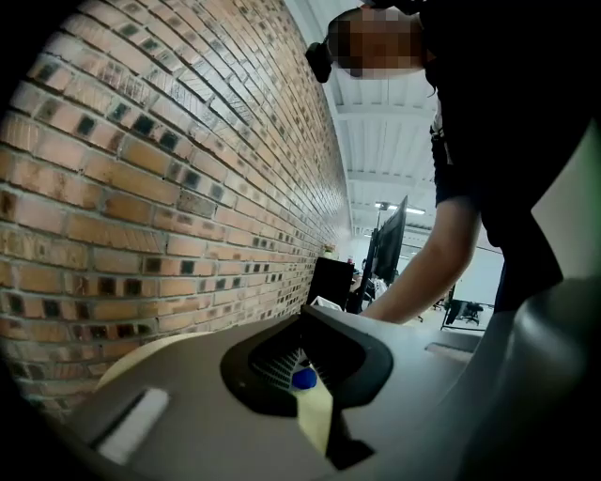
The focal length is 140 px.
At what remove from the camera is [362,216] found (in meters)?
4.755

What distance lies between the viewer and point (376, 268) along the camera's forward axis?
145.9cm

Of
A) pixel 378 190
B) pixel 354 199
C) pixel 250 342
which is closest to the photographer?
pixel 250 342

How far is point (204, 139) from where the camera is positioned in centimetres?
30.9

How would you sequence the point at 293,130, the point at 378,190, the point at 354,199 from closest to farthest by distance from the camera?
the point at 293,130, the point at 378,190, the point at 354,199

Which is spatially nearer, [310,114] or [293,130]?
[293,130]

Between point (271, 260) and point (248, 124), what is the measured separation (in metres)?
0.648

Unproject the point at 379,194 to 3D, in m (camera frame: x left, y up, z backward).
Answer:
(-2.211, 1.223, -3.592)

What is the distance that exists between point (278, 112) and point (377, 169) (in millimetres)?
2906

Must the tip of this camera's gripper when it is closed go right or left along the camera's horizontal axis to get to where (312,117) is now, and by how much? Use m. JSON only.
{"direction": "right", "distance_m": 0.075}

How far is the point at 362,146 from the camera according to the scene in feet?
7.014

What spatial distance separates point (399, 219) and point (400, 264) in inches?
225.35

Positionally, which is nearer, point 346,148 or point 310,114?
point 310,114

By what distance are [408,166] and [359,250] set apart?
11.416 ft

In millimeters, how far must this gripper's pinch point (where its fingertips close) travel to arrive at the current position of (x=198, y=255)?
419

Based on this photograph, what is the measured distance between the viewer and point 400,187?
2.924 metres

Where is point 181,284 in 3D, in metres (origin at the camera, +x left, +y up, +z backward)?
(0.351, -0.135, -0.334)

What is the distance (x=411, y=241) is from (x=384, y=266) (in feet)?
18.269

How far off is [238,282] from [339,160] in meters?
2.014

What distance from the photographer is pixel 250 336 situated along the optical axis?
2.84 inches

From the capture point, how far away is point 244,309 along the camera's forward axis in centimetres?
61.7

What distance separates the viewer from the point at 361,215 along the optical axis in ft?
15.585

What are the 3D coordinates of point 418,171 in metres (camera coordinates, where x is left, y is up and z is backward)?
(-2.407, 1.378, -2.260)

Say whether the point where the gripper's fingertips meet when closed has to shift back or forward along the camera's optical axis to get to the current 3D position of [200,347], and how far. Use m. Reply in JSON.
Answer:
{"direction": "back", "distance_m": 0.055}

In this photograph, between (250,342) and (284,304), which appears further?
(284,304)

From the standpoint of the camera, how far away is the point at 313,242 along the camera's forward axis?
139.8cm

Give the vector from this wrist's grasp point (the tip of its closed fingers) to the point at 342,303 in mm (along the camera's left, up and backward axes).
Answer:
(-445, -668, -1334)
